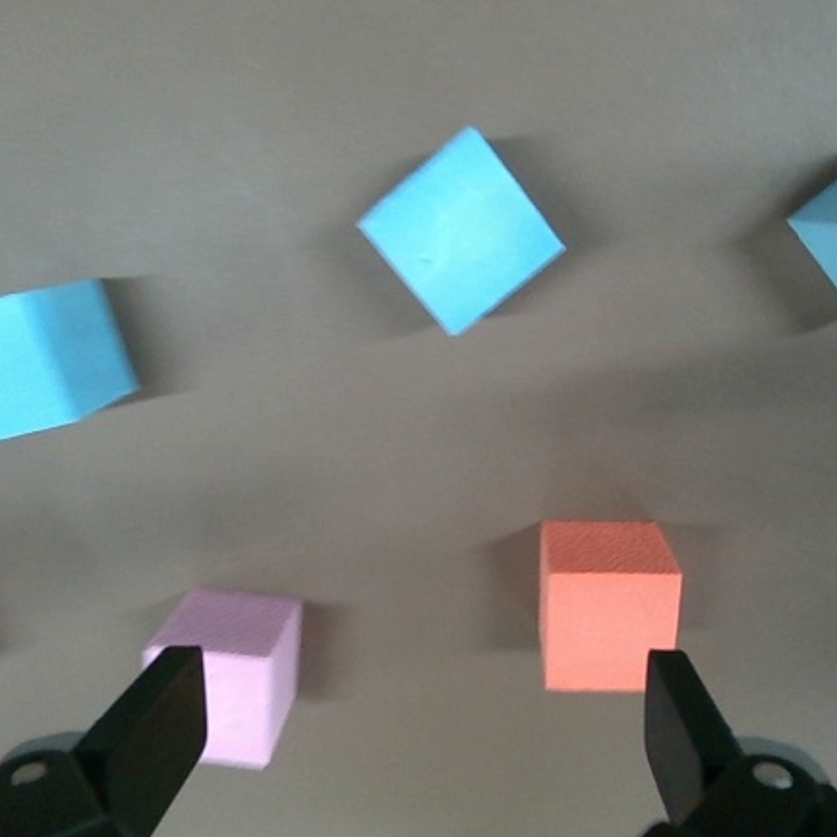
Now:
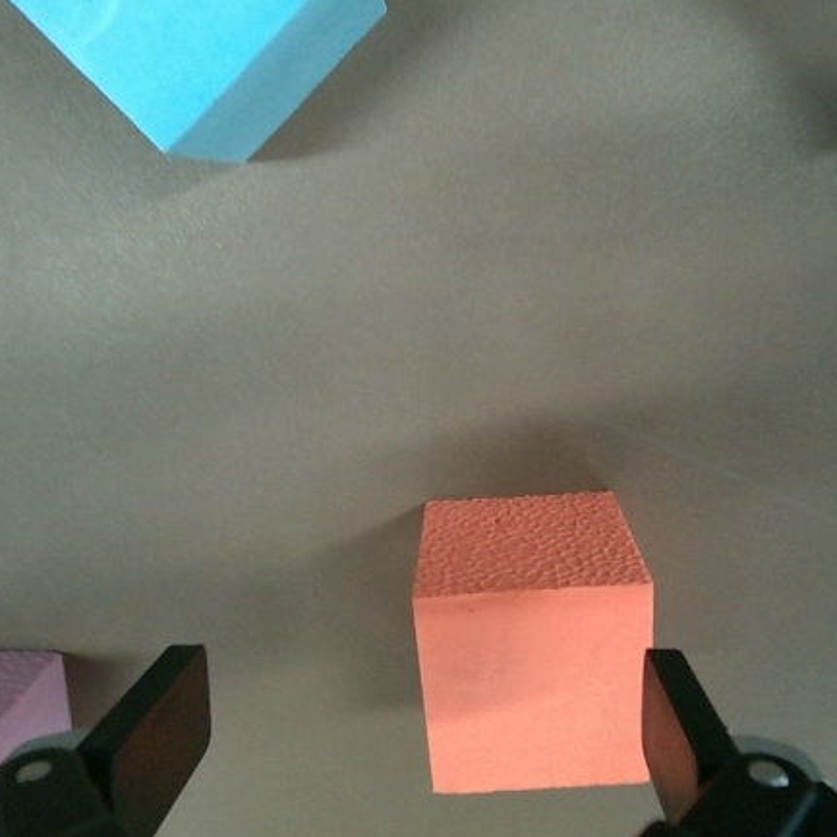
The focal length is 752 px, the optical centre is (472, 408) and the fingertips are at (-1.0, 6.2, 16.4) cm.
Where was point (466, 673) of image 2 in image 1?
[573, 617]
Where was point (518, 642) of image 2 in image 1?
[605, 601]
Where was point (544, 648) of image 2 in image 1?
[619, 606]
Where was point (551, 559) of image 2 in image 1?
[623, 558]
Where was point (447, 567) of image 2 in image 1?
[562, 558]
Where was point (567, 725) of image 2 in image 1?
[627, 652]
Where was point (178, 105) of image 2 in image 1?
[464, 315]
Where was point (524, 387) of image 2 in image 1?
[609, 456]
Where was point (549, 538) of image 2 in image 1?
[621, 546]
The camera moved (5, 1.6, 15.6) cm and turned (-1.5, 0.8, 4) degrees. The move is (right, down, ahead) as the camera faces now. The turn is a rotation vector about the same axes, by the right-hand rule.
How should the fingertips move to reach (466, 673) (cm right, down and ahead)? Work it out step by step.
Same point in image 1: (573, 617)
Lens distortion: small
With the camera's turn undone = (573, 617) rotated by (1.5, -0.8, -4) degrees = (575, 588)
Parallax in x = 575 - 466 = 109 px
Pixels from centre = 575 - 472 = 103 px
Depth = (focal length × move right - pixels from centre × move ahead) / parallax = (752 × 5 - 103 × 15.6) / 109 = (3760 - 1606.8) / 109 = 2153.2 / 109 = 19.8 cm
Right of the camera = (x - centre x) × depth / focal length = (466 - 472) × 19.8 / 752 = -0.2 cm
Down from the camera = (y - centre y) × depth / focal length = (673 - 408) × 19.8 / 752 = 7.0 cm
From the fingertips = (right, down, depth) - fingertips = (-0.2, 7.0, 19.8) - (-1.0, 6.2, 16.4) = (0.8, 0.8, 3.4) cm
Between the fingers? no
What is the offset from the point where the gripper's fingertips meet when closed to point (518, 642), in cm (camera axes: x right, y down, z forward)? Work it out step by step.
Same point in image 1: (605, 601)
Lens distortion: small
With the camera's turn undone = (605, 601) rotated by (1.5, -0.8, -4) degrees = (606, 570)
Parallax in x = 606 - 518 = 88 px
Pixels from centre = 606 - 472 = 134 px
Depth = (focal length × move right - pixels from centre × move ahead) / parallax = (752 × 5 - 134 × 15.6) / 88 = (3760 - 2090.4) / 88 = 1669.6 / 88 = 19.0 cm
Right of the camera = (x - centre x) × depth / focal length = (518 - 472) × 19.0 / 752 = 1.2 cm
Down from the camera = (y - centre y) × depth / focal length = (642 - 408) × 19.0 / 752 = 5.9 cm
From the fingertips = (right, down, depth) - fingertips = (1.2, 5.9, 19.0) - (-1.0, 6.2, 16.4) = (2.2, -0.3, 2.6) cm
Between the fingers? no
